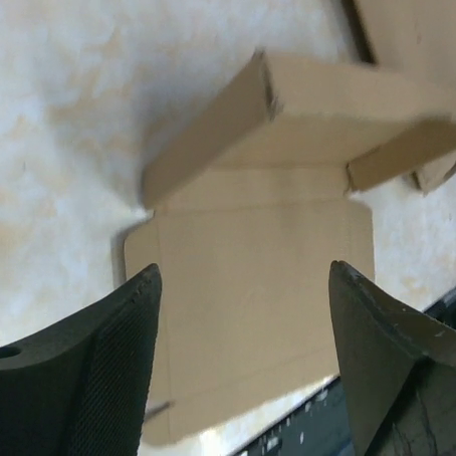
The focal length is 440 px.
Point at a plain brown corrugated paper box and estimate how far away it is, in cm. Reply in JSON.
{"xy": [257, 220], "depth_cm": 34.0}
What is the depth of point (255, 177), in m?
0.34
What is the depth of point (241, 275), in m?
0.33
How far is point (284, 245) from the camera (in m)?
0.36
